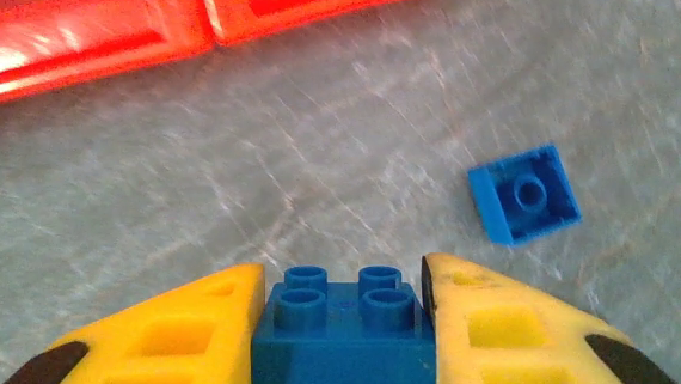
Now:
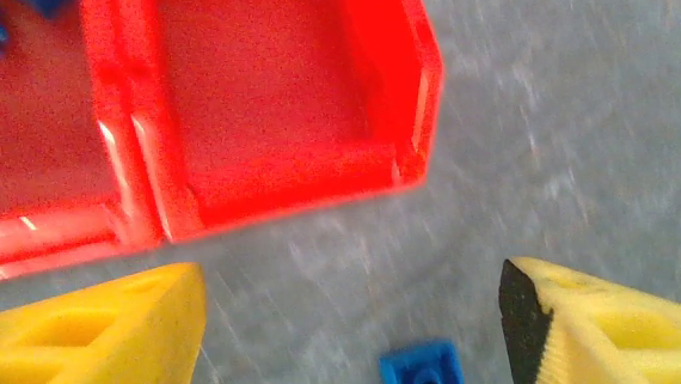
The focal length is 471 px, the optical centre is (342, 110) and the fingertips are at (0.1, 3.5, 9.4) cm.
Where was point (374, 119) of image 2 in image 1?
out of view
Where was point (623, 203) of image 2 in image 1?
out of view
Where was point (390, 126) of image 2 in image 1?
out of view
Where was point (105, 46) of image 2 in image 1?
out of view
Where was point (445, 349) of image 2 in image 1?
[544, 151]
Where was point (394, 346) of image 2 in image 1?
[481, 161]
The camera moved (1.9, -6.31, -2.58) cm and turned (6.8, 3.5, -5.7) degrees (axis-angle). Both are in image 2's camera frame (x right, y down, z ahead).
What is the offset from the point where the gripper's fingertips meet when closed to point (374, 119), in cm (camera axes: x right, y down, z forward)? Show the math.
Match in image 1: out of view, so can't triangulate
Estimated depth ≈ 24.9 cm
Right of the camera = (x - centre x) * depth / focal length = (374 - 342) * 24.9 / 471 = 1.7 cm
Down from the camera = (y - centre y) * depth / focal length = (119 - 110) * 24.9 / 471 = 0.5 cm
From the fingertips = (right, down, depth) - fingertips = (1.7, 0.5, 24.9) - (0.1, 3.5, 9.4) = (1.6, -3.0, 15.5) cm
Between the fingers? no
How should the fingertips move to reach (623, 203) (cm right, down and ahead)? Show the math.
Match in image 1: out of view, so can't triangulate
Estimated depth ≈ 28.5 cm
Right of the camera = (x - centre x) * depth / focal length = (623 - 342) * 28.5 / 471 = 17.0 cm
Down from the camera = (y - centre y) * depth / focal length = (203 - 110) * 28.5 / 471 = 5.6 cm
From the fingertips = (right, down, depth) - fingertips = (17.0, 5.6, 28.5) - (0.1, 3.5, 9.4) = (16.9, 2.1, 19.1) cm
Between the fingers? no
